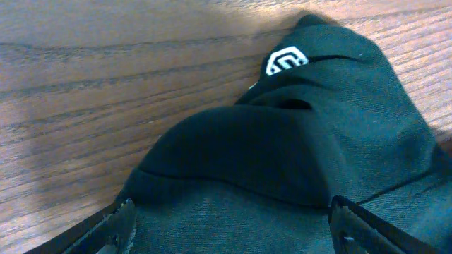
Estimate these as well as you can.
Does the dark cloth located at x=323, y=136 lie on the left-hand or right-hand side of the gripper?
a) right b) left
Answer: a) right
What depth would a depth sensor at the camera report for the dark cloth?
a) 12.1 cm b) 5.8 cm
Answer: a) 12.1 cm
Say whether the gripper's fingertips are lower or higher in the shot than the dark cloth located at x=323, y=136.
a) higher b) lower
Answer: b) lower
